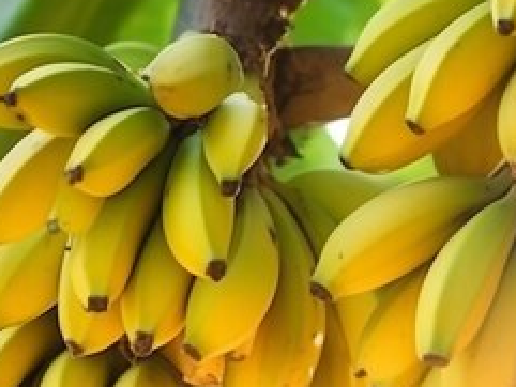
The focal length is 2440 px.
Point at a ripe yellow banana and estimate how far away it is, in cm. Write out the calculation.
Pixel: (397, 231)
Endpoints: (311, 285), (499, 178)
Size in pixels = √((499 − 311)² + (285 − 178)²) = 216 px
Physical size ≈ 11.7 cm
Distance from the camera = focal length × physical size / size in pixels = 2440 × 11.7 / 216 = 132.2 cm
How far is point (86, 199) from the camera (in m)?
1.348
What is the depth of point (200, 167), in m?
1.347
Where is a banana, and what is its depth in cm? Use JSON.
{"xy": [497, 336], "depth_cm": 131.1}
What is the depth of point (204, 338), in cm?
131.0
